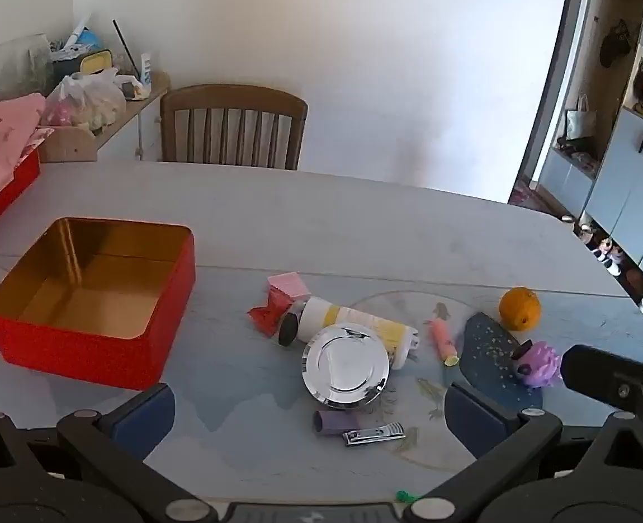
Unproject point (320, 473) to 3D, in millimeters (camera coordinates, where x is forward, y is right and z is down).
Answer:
(302, 0, 167)

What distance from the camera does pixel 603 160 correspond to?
224.6cm

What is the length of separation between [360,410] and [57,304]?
34.6 centimetres

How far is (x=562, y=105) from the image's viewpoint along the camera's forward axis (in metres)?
2.658

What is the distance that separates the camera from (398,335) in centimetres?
38.1

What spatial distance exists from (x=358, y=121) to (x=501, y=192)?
0.643m

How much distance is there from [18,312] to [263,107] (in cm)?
100.5

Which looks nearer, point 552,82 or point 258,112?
point 258,112

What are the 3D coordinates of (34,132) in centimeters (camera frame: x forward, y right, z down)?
(53.7, -45.8, -21.7)

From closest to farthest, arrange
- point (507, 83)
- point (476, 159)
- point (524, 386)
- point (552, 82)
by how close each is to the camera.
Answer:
point (524, 386), point (507, 83), point (476, 159), point (552, 82)

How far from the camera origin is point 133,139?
3.106 feet

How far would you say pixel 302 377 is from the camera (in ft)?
1.250

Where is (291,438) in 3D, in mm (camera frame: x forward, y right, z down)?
(325, -24, 146)

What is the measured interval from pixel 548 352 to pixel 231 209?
472 mm

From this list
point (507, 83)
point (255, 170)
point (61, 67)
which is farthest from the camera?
point (507, 83)

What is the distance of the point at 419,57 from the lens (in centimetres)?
122.0

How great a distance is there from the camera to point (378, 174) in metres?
1.457

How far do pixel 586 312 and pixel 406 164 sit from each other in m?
1.003

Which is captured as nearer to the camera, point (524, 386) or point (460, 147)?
point (524, 386)

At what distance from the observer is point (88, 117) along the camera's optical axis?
74.9 cm

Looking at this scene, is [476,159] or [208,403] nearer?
[208,403]

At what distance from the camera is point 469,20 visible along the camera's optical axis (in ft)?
3.760

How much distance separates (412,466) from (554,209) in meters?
2.989
